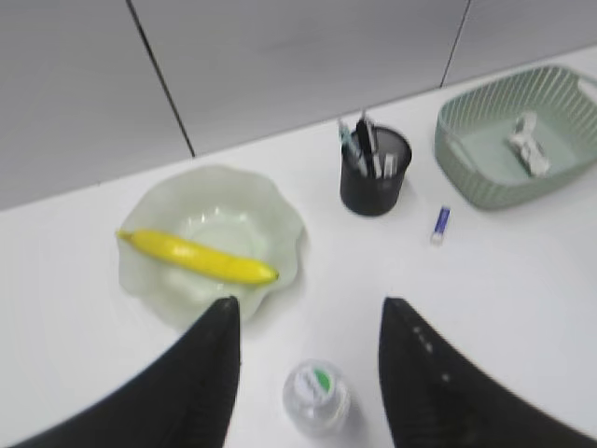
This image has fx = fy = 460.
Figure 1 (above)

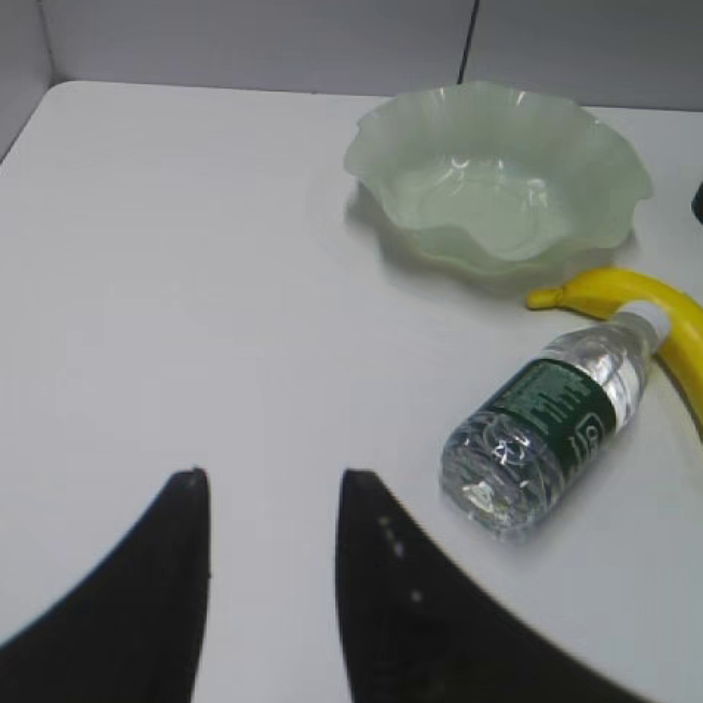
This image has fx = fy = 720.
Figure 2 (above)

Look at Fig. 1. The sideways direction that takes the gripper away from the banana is right.
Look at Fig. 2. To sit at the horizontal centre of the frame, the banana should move left.
